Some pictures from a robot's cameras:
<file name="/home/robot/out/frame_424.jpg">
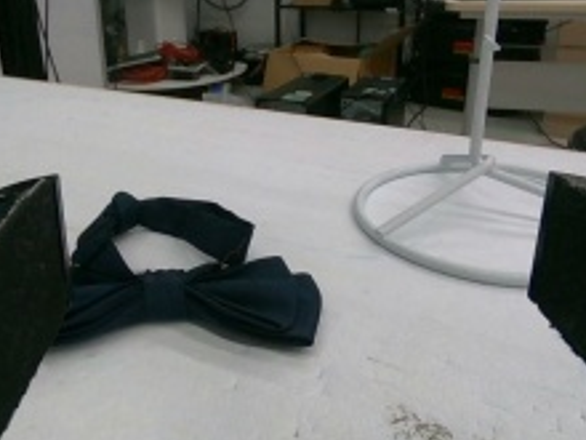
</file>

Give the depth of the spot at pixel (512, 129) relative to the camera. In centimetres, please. 245 cm.
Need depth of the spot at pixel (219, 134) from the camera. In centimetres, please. 43 cm.
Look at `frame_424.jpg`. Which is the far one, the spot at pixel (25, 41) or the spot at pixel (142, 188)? The spot at pixel (25, 41).
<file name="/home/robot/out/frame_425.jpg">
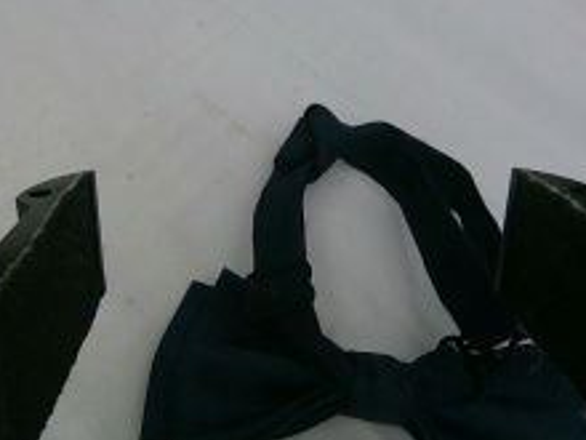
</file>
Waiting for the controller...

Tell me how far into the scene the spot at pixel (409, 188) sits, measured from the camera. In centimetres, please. 19 cm.
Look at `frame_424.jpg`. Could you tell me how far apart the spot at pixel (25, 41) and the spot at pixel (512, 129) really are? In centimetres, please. 191 cm.
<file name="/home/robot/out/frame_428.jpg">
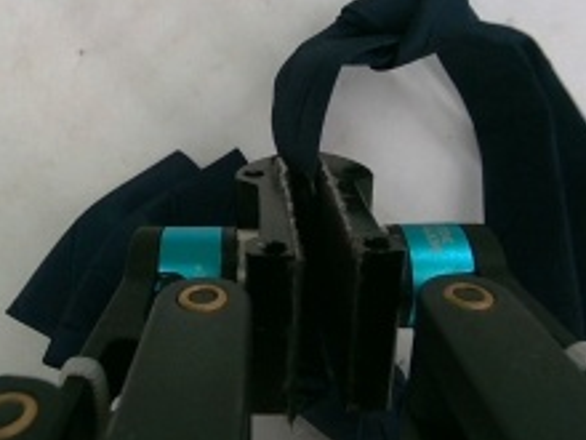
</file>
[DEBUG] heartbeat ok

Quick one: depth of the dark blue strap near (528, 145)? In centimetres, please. 12 cm.
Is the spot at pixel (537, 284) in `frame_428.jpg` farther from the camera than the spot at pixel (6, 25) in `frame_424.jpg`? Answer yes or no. No.
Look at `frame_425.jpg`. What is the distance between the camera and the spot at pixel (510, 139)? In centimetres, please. 21 cm.
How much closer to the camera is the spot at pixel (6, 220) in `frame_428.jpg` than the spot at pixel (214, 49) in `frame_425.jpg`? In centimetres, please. 10 cm.
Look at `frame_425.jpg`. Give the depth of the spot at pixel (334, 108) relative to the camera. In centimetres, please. 21 cm.
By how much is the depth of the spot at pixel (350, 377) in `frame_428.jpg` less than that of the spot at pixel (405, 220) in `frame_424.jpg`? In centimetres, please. 20 cm.
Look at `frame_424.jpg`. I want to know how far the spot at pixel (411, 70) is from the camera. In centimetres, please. 273 cm.
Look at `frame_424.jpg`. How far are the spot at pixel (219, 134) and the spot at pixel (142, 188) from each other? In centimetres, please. 11 cm.
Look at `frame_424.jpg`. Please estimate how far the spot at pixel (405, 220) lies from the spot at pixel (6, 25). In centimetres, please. 133 cm.
